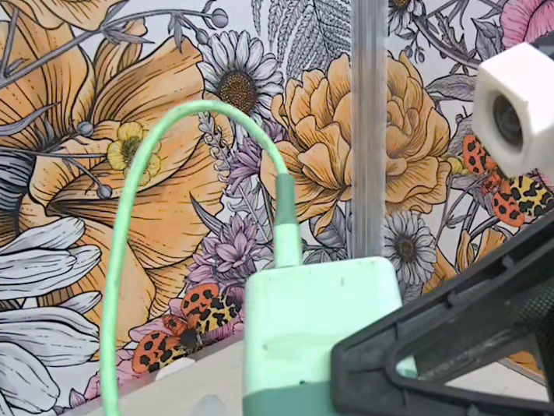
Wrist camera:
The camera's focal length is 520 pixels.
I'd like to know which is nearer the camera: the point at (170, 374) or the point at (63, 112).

the point at (63, 112)

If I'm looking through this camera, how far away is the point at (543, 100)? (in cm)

15.2cm

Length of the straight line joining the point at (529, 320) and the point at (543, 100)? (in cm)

6.4cm

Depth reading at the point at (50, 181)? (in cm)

61.1cm

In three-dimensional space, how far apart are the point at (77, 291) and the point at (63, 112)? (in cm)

18.1cm

